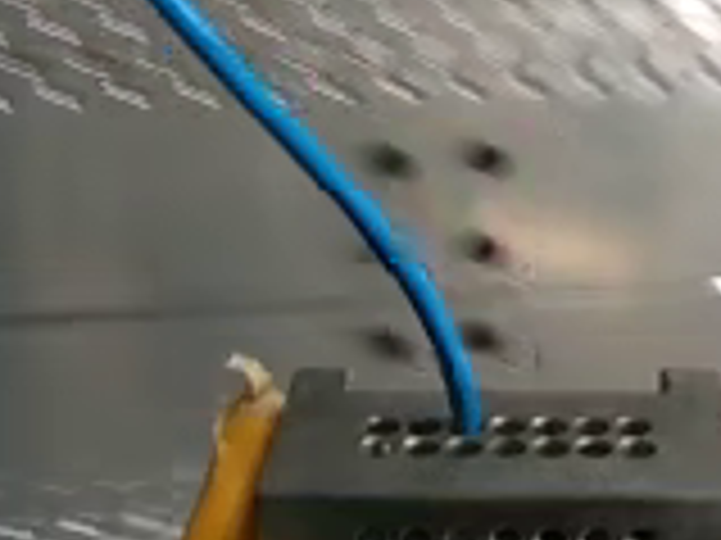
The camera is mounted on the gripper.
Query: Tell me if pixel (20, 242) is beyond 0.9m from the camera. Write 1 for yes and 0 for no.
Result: 0
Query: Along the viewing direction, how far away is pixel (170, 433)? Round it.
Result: approx. 0.44m
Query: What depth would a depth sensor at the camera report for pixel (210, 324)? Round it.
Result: approx. 0.43m
